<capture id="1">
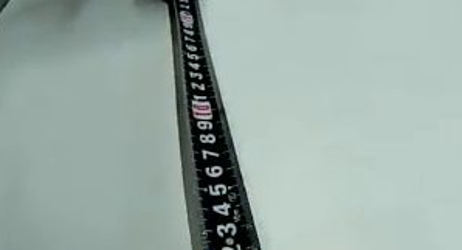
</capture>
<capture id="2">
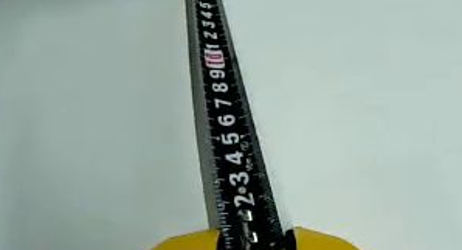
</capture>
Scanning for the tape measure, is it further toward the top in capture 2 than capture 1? Yes
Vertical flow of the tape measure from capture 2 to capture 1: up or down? Down
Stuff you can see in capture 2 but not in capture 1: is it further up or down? Down
